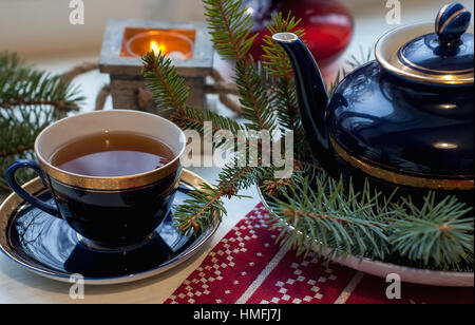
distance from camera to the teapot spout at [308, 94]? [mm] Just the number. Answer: 605
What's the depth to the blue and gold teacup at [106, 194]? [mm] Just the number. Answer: 564
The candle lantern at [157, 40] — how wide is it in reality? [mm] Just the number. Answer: 93
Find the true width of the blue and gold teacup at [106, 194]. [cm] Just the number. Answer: 8.5
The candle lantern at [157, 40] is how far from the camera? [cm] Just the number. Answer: 77.6
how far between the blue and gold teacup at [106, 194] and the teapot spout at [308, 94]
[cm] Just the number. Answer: 15.0
